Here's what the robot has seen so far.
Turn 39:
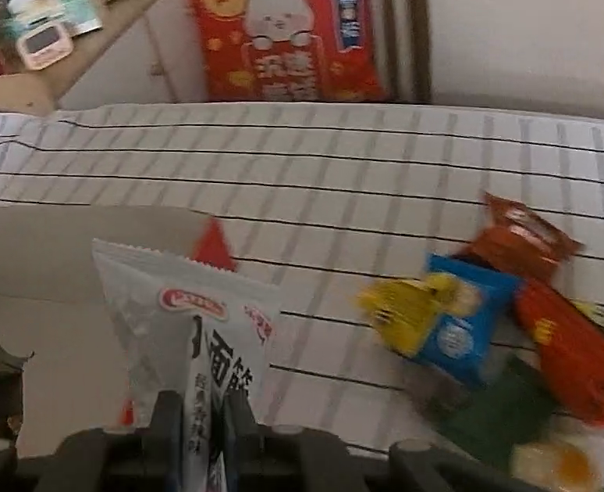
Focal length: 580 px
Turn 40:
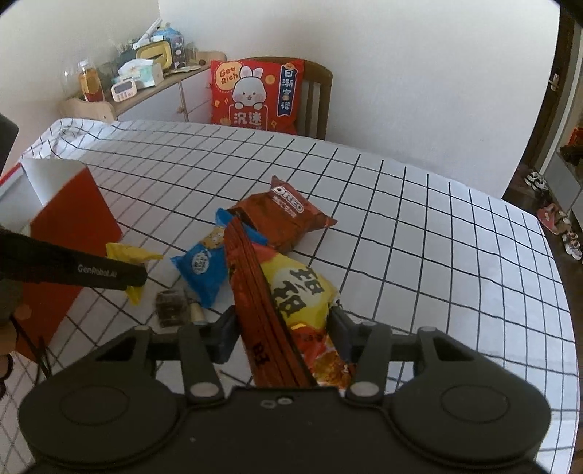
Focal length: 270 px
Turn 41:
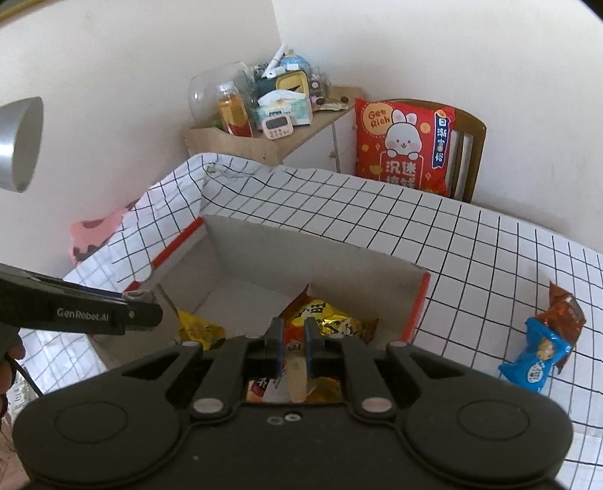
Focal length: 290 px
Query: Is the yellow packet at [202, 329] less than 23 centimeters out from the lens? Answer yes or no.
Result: no
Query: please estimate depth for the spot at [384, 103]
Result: 88.2 centimeters
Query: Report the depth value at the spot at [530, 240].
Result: 36.1 centimeters
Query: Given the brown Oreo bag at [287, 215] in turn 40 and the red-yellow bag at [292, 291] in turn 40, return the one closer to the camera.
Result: the red-yellow bag
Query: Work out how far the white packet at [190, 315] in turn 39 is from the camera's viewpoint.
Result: 14.6 centimeters
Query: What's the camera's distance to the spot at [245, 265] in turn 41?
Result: 36.8 centimeters
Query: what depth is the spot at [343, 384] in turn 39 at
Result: 38.4 centimeters
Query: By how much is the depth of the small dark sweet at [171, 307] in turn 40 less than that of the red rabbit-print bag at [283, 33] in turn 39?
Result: 83.7 centimeters
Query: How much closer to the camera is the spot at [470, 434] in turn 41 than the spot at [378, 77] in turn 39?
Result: 111.7 centimeters
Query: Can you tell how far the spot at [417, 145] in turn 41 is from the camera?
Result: 86.7 centimeters
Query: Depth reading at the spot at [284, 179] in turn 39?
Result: 54.6 centimeters
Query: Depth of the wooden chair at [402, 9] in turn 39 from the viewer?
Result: 105.3 centimeters
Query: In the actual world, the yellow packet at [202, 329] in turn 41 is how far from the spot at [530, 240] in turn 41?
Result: 50.5 centimeters
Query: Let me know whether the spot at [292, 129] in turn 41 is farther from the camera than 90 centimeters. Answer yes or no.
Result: no
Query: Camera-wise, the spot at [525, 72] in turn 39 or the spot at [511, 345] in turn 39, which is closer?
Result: the spot at [511, 345] in turn 39
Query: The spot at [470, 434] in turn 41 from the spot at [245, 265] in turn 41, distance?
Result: 34.5 centimeters
